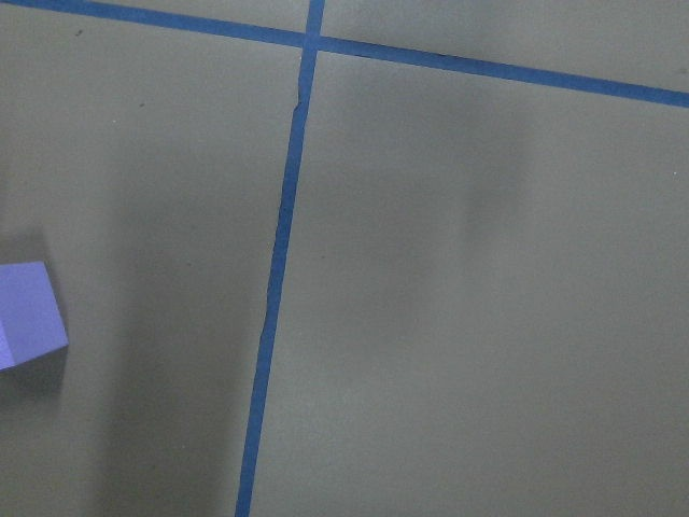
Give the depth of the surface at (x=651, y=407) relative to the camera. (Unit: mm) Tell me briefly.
From the lens, the surface at (x=651, y=407) is about 353 millimetres away.
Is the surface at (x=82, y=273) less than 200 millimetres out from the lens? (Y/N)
N
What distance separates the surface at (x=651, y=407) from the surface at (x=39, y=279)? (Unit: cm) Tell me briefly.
From the surface at (x=651, y=407) to the surface at (x=39, y=279) it is 43.4 centimetres.
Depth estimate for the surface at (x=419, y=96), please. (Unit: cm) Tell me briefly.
The camera is separated from the surface at (x=419, y=96) by 34.4 centimetres.
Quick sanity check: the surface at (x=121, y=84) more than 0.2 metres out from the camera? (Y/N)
Y
